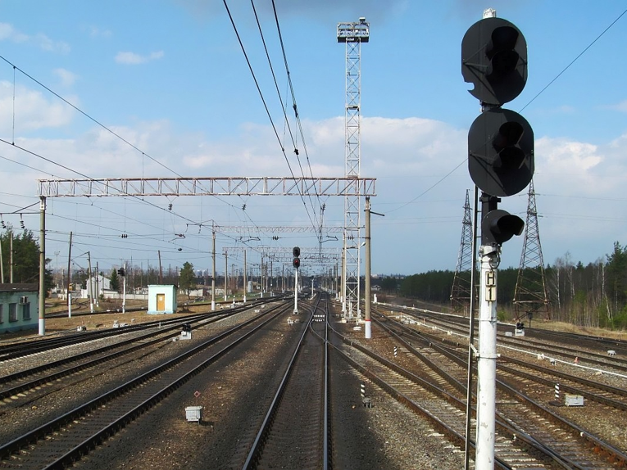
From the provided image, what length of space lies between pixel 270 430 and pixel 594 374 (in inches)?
414

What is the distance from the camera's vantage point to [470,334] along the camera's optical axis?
4.62m

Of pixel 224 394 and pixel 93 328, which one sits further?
pixel 93 328

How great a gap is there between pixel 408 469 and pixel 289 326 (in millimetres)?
28705

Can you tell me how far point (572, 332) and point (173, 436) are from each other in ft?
113

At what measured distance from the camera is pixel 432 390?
13703 mm

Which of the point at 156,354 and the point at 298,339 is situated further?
the point at 298,339

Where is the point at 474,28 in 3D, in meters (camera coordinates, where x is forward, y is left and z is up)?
(4.25, -1.13, 1.45)

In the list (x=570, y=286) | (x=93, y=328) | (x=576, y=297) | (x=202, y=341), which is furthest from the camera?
(x=570, y=286)

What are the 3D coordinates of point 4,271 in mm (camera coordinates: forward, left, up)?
(66500, 34787, -4109)

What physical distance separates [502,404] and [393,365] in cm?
546

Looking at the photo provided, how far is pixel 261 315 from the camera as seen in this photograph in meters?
46.3

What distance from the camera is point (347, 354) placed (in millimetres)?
21718

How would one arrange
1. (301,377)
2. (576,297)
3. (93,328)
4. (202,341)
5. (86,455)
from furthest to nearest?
(576,297) → (93,328) → (202,341) → (301,377) → (86,455)

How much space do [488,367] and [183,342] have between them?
21.9 metres

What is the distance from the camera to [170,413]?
11.1 meters

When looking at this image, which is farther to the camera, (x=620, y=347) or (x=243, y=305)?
(x=243, y=305)

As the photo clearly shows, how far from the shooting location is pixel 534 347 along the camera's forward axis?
24.4 metres

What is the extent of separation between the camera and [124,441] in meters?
9.11

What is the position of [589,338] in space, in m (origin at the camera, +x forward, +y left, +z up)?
(30.31, -13.76, -5.17)

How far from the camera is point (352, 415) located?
11.3 m

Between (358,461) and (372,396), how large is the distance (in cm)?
510

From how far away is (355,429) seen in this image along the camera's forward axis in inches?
399
